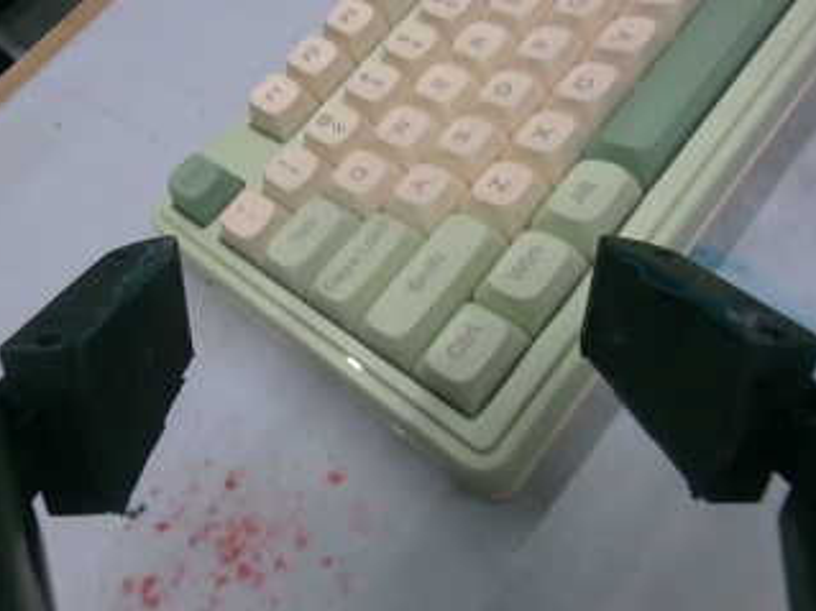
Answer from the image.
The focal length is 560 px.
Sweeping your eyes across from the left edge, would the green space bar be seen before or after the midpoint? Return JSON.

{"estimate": "after"}

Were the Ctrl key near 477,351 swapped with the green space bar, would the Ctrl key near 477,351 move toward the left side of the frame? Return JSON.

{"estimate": "no"}

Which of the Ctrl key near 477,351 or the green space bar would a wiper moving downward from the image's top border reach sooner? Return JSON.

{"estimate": "the green space bar"}

